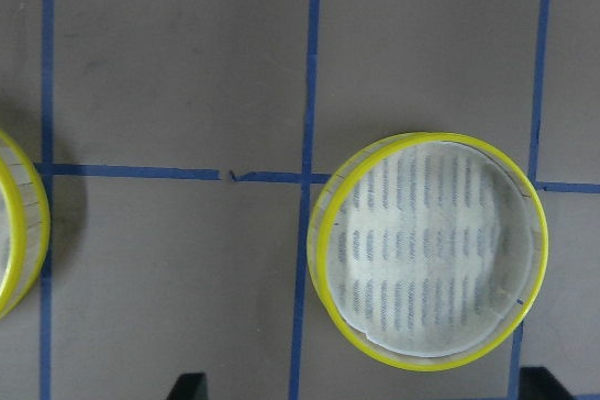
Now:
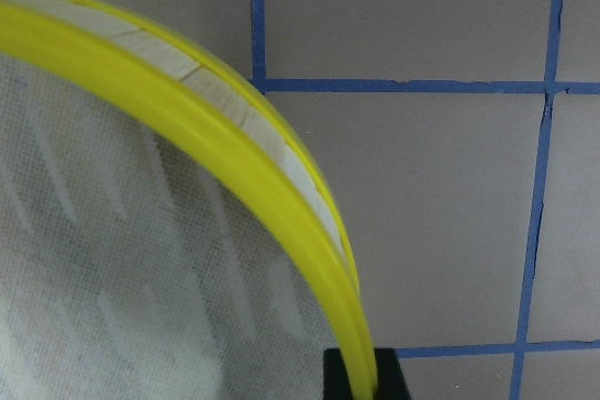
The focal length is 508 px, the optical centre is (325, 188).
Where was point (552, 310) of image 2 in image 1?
hidden
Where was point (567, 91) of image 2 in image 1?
[545, 189]
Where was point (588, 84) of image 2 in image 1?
[561, 184]
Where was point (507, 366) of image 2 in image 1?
out of view
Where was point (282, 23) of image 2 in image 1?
[327, 130]
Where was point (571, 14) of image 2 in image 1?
[547, 131]
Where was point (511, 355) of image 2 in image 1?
out of view
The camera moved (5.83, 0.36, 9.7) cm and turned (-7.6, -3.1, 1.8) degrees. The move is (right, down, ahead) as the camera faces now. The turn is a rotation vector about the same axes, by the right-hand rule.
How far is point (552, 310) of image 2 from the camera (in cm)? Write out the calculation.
In image 1: hidden, so can't triangulate
Depth ≈ 47.0 cm
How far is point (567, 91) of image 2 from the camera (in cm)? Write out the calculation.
In image 1: (545, 189)
Lens distortion: small
With the camera's turn undone = (545, 189) rotated by (7.6, 3.1, -1.8) degrees = (580, 113)
Parallax in y = 113 - 91 = 22 px
Pixels from centre = 113 - 188 = -75 px
Depth = (focal length · move down - pixels from centre · move ahead) / parallax = (508 · 0.36 - (-75) · 9.7) / 22 = (182.88 - (-727.5)) / 22 = 910.38 / 22 = 41.4 cm
